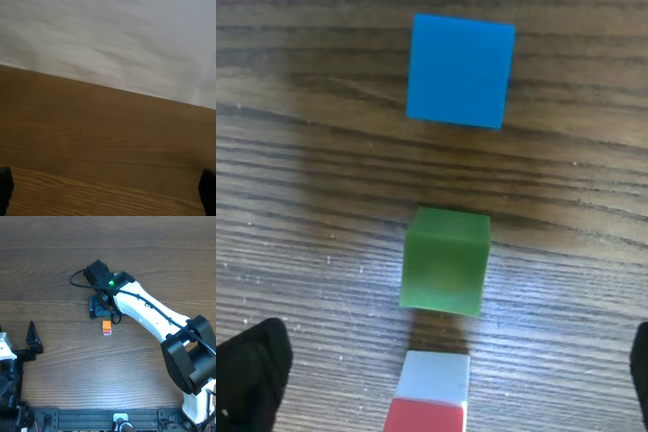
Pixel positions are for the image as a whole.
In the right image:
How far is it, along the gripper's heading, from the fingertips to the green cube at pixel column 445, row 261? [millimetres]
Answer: 27 mm
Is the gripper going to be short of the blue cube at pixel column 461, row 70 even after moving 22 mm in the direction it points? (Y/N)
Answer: Y
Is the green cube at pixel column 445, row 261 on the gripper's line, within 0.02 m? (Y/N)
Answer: Y
